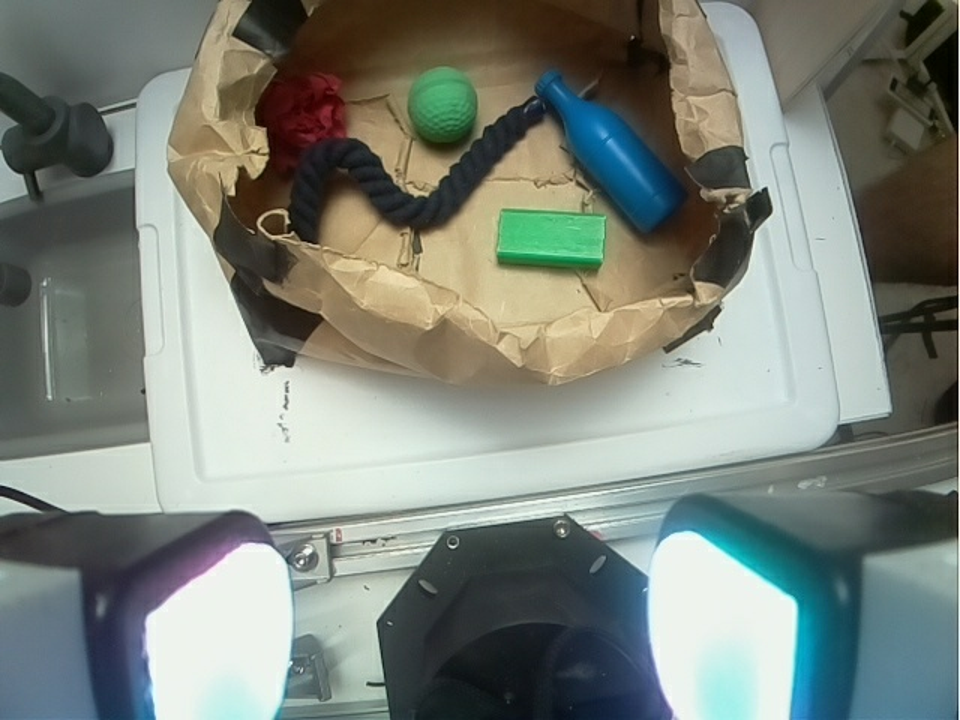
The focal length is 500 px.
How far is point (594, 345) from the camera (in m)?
0.193
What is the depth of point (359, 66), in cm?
30.1
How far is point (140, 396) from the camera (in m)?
0.318
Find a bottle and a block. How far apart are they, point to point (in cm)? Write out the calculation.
Bottle: pixel (615, 150), depth ≈ 27.2 cm
Block: pixel (554, 239), depth ≈ 28.1 cm
Gap in the image plane ≈ 5.9 cm
Depth gap = 28.1 - 27.2 = 0.9 cm
Distance = √(gap in the image plane² + depth gap²) = √(5.9² + 0.9²) = 6.0 cm
